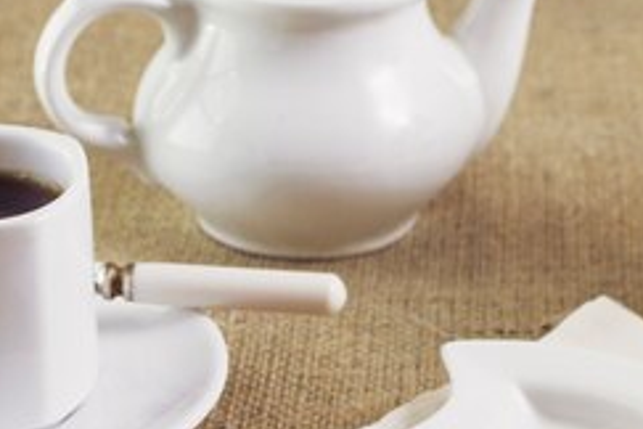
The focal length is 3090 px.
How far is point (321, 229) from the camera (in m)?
1.028
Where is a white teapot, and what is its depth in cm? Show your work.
Position in the image: (308, 72)
Endpoints: (48, 115), (525, 35)
Apparent size = √((525 − 48)² + (115 − 35)²) = 484 px
Real size ≈ 15.7 cm
Distance from the camera = focal length × real size ÷ apparent size = 3090 × 15.7 ÷ 484 = 100.2 cm
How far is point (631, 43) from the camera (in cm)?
126.4
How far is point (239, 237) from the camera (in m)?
1.038
